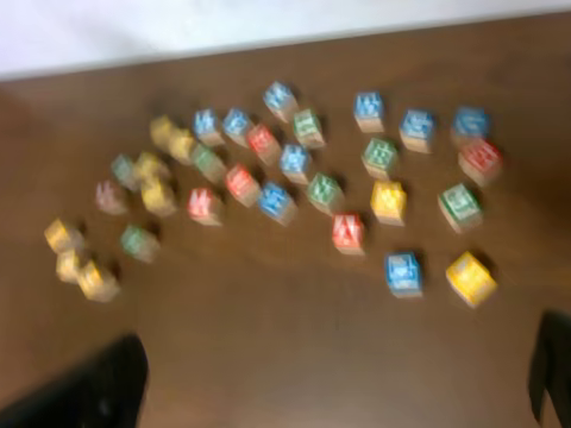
Starting at the block at (468, 275) in the picture, which horizontal direction leads toward the red-edged cube at (349, 226), left or right? -> left
Would shifting the gripper to the right, as the camera sees it, shrink its sideways misalignment with the block at (468, 275)? -> yes
To drag a selection box from the center of the yellow cube at (388, 195) to the center of the blue-faced cube at (401, 265) in top-origin pixel coordinates, would the y displacement be negative or positive? -> positive
If only the right half of the picture were kept, would the blue-faced cube at (401, 265) be cropped out? -> no
